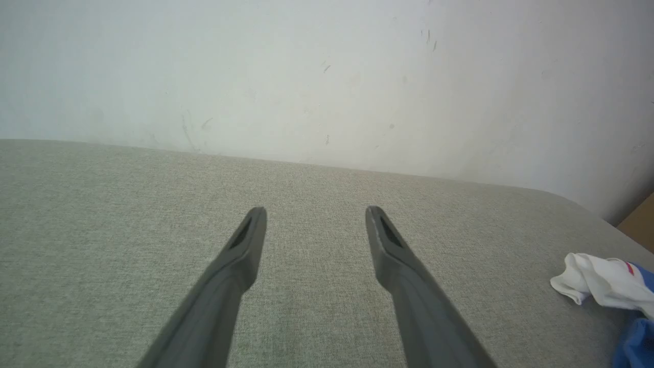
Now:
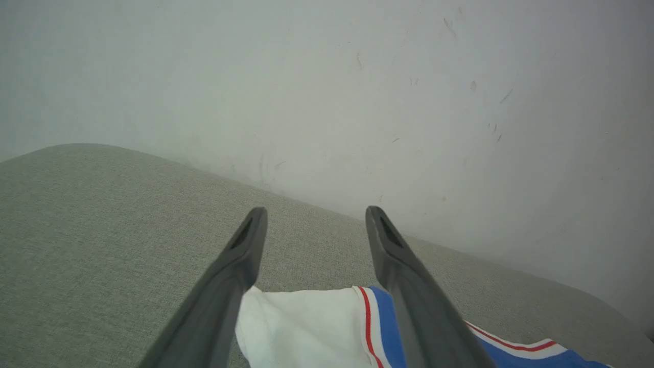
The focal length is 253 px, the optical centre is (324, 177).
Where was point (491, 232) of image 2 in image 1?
[443, 149]
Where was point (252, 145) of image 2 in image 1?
[166, 105]
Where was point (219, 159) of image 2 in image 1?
[134, 130]
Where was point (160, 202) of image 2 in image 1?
[40, 181]
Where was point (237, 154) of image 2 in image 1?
[153, 119]
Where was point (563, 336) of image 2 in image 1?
[521, 226]
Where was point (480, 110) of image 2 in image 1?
[409, 16]
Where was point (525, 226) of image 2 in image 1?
[475, 137]
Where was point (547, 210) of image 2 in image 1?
[493, 116]
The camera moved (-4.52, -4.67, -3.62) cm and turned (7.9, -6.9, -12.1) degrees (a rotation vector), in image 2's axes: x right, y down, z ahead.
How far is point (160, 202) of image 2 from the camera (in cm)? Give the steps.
Same point in image 1: (40, 181)
Lens distortion: too large to triangulate
Depth by eye ≈ 29.6 cm
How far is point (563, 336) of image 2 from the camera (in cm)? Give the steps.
Same point in image 1: (521, 226)
Lens distortion: too large to triangulate
Depth by eye ≈ 30.7 cm
